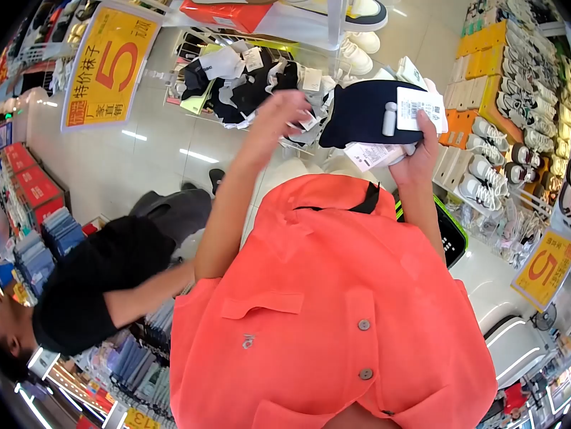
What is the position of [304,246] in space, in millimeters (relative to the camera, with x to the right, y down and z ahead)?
(25, 42, 291)

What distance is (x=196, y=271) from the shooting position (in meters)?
0.337

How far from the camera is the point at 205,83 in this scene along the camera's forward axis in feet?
1.846

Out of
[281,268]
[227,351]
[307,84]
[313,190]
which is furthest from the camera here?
[307,84]

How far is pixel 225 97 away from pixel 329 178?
429mm

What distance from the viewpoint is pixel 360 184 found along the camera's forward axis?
419 millimetres

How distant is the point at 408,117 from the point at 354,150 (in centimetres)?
9.0

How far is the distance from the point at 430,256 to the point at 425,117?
191 millimetres

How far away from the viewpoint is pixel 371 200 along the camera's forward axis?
15.44 inches

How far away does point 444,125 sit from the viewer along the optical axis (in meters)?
0.243

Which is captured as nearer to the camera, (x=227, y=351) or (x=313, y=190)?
(x=227, y=351)

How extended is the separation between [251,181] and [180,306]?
223mm

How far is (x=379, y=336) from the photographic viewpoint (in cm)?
17.1

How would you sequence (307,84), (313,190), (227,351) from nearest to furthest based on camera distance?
(227,351) < (313,190) < (307,84)

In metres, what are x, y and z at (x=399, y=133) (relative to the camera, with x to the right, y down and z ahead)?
(0.147, -0.106, 0.244)

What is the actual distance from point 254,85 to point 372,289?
59.2 centimetres

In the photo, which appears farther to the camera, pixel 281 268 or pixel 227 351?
pixel 281 268

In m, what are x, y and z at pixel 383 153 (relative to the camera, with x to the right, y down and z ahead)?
(0.138, -0.087, 0.282)

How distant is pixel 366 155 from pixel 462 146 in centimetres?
91.2

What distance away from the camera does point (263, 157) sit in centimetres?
29.3

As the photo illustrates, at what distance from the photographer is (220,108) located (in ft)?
2.093

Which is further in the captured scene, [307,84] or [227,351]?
[307,84]

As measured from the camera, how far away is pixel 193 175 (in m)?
1.528
